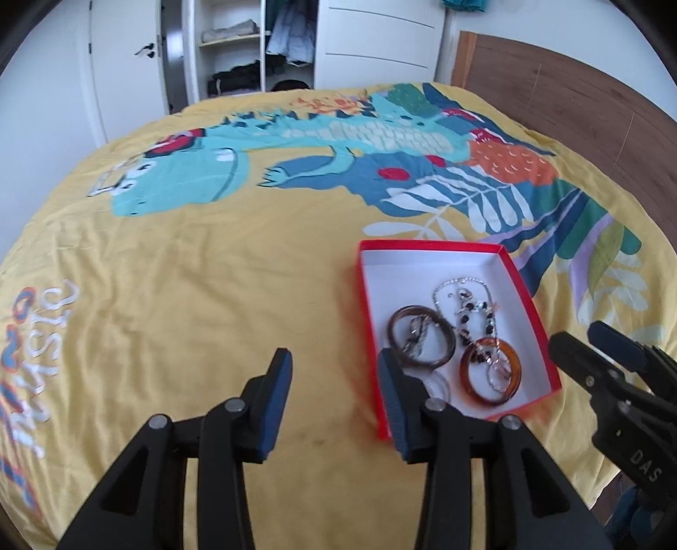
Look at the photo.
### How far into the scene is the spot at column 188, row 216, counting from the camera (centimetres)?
roughly 35.6 centimetres

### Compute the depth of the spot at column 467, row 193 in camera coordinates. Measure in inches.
roughly 17.5 inches

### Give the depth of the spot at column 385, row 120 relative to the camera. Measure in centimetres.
roughly 70.4 centimetres

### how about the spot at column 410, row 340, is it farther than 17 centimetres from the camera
yes

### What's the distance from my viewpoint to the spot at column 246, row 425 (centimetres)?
roughly 6.8 centimetres

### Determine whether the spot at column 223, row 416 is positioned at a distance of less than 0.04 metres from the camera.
no

